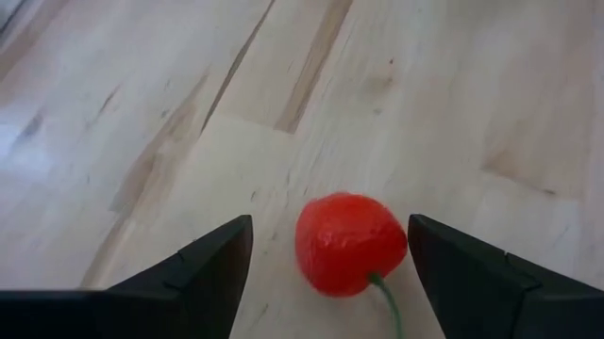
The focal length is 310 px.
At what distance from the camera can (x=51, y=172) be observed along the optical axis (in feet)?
0.474

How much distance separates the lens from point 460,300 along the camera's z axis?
0.254 ft

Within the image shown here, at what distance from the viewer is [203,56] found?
167 mm

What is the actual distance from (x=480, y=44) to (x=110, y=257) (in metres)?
0.212

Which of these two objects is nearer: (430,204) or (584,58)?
(430,204)

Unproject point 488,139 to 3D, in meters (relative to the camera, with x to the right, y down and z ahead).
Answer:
(0.088, -0.016, 0.145)

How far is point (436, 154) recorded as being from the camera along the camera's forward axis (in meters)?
0.143

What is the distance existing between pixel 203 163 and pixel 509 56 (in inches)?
6.66

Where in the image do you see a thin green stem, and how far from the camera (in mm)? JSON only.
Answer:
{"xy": [388, 296], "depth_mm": 119}

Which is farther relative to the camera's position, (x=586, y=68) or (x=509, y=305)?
(x=586, y=68)

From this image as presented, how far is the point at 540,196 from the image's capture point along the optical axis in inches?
5.32

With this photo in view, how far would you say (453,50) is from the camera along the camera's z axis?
0.165 metres

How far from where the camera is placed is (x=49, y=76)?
0.539ft

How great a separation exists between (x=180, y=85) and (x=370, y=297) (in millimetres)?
138

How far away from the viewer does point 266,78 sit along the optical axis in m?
0.161

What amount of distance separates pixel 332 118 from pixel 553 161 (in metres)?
0.105

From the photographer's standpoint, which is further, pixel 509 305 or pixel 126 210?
pixel 126 210

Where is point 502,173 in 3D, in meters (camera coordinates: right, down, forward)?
(0.091, 0.001, 0.139)
